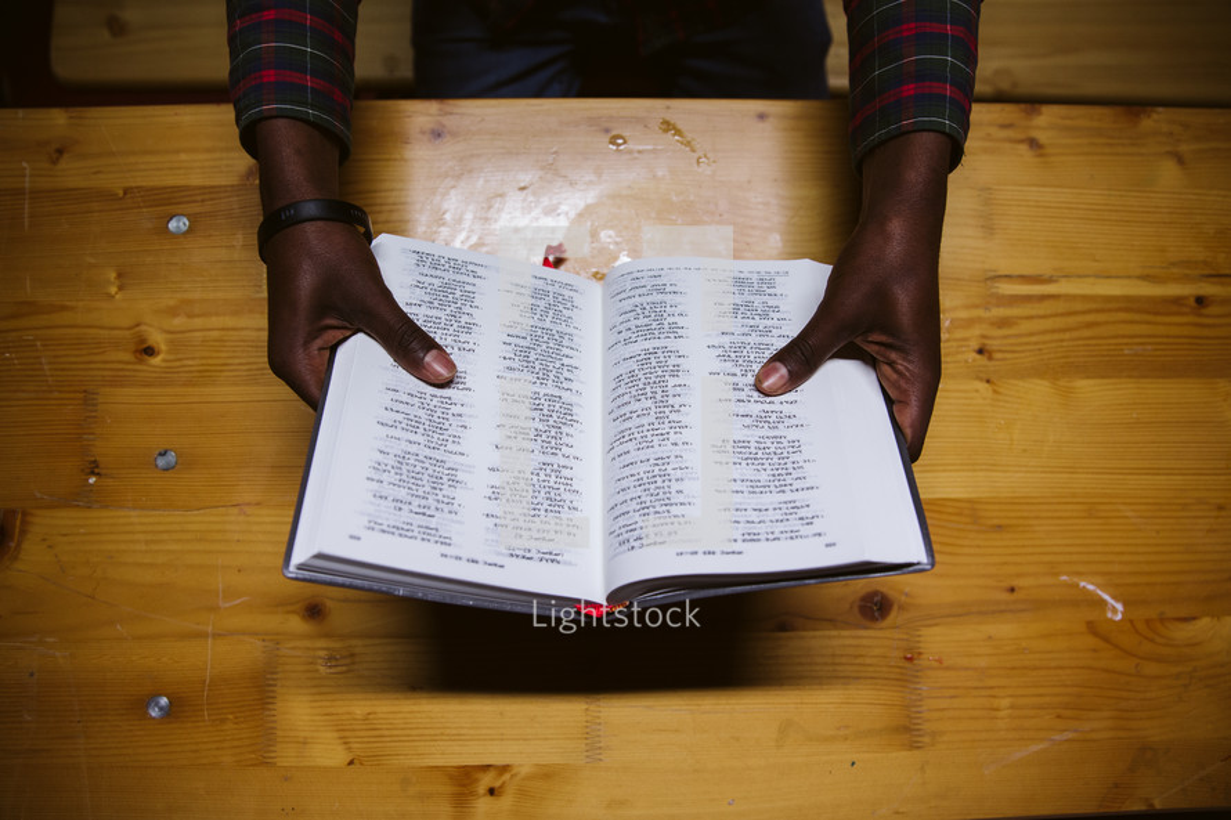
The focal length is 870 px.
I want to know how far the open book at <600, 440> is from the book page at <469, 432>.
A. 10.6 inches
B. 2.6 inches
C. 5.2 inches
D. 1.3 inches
B. 2.6 inches
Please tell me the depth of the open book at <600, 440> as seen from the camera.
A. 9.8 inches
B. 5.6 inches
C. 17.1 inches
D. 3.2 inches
C. 17.1 inches
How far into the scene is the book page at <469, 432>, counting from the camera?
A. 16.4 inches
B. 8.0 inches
A. 16.4 inches
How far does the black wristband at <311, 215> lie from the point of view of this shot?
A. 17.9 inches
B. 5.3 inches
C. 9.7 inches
A. 17.9 inches
